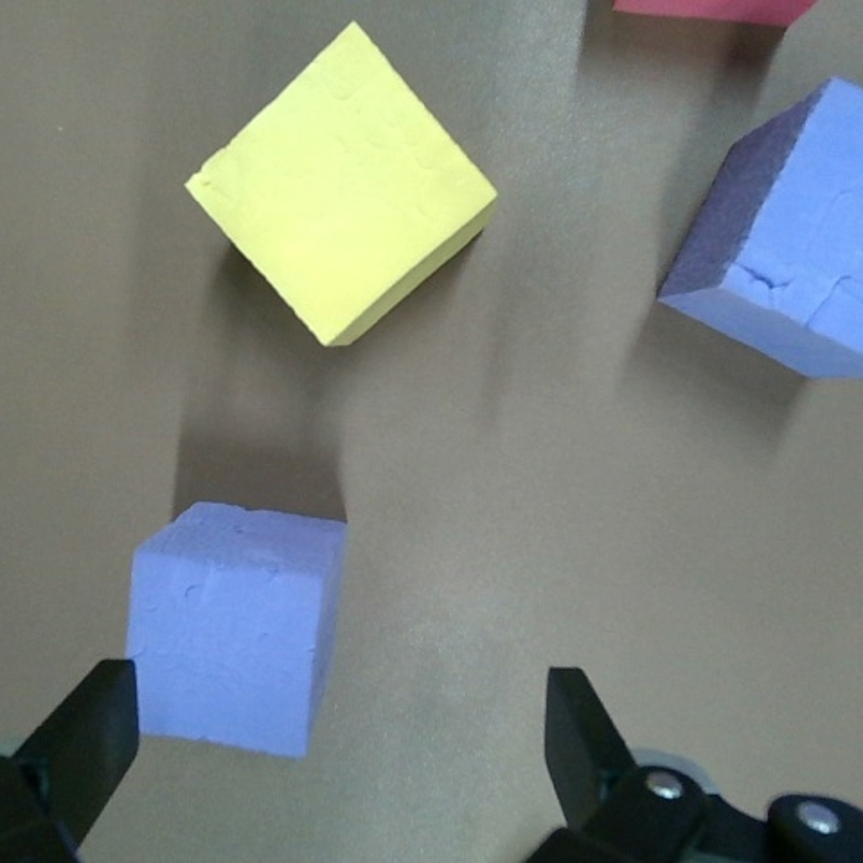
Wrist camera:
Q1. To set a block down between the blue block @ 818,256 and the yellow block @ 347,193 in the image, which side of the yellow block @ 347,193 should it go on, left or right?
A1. right

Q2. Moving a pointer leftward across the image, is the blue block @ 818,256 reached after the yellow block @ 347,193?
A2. no

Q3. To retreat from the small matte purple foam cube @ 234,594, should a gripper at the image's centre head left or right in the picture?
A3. right

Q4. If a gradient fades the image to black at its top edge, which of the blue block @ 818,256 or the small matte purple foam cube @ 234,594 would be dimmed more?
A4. the blue block

